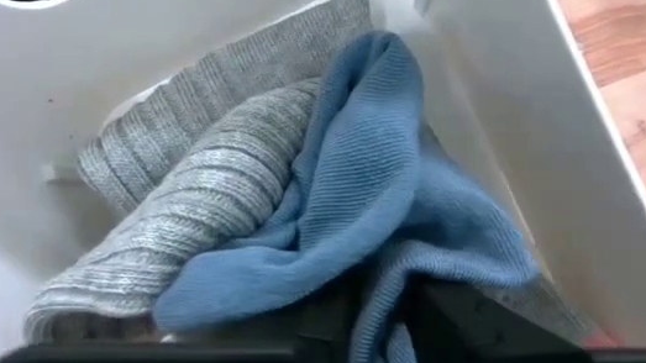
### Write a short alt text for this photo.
Knitted fabric items in grey and blue lie bunched together in a white container.

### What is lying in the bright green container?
The container is white, not green; it holds fabric items.

### Tell me the distance from the camera to the spot at pixel 120,64. In centimeters, please.
11.0 cm

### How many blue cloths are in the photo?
One

### Which is the more faraway one, the spot at pixel 12,254 or the spot at pixel 260,262?
the spot at pixel 12,254

### From the camera, how far is the spot at pixel 0,266? In centimeters, please.
9.9 cm

### Is the spot at pixel 109,116 nearer the camera than the blue knit cloth seen at 372,208, or is it the reverse?
the blue knit cloth seen at 372,208

